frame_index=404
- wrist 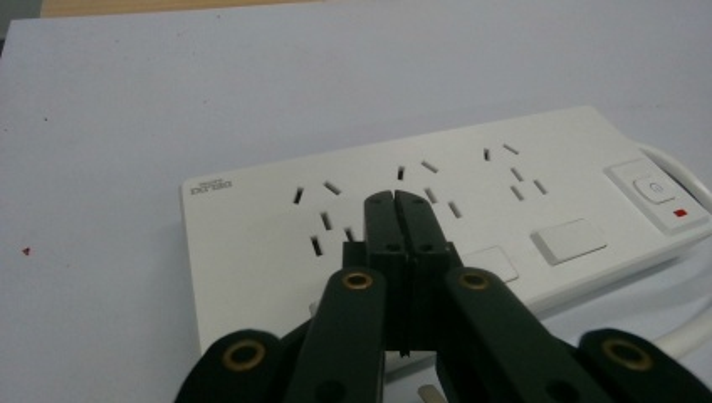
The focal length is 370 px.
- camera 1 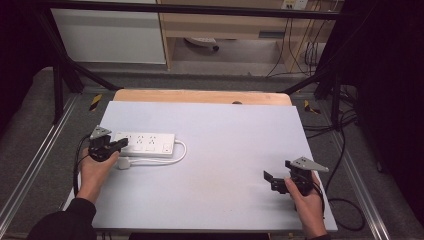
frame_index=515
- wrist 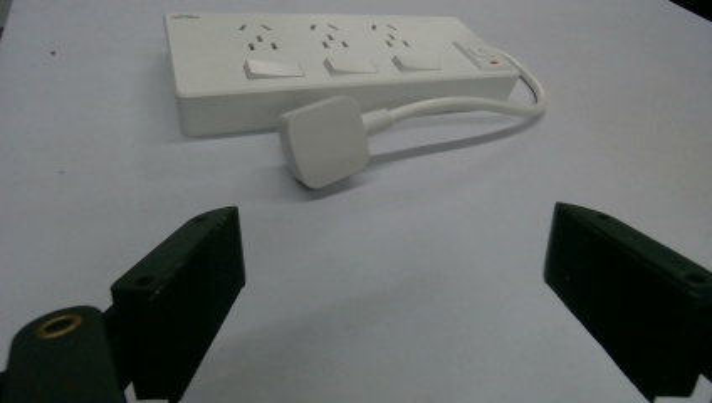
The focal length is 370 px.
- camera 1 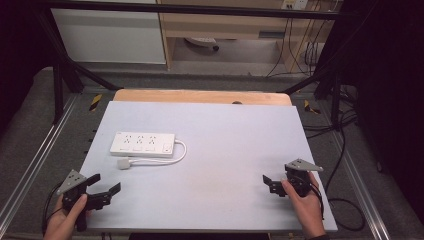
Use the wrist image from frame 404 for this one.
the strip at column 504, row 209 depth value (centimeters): 14.9
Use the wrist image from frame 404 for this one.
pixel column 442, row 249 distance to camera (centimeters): 8.0
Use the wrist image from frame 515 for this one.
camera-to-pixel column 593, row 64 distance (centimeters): 34.4
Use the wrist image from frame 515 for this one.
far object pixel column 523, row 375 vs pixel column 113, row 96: pixel column 113, row 96
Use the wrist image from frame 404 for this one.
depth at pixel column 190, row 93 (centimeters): 20.8
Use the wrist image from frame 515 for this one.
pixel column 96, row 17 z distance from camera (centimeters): 24.3
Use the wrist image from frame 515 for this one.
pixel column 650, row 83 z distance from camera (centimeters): 33.8
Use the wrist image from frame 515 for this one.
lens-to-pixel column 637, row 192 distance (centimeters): 22.1
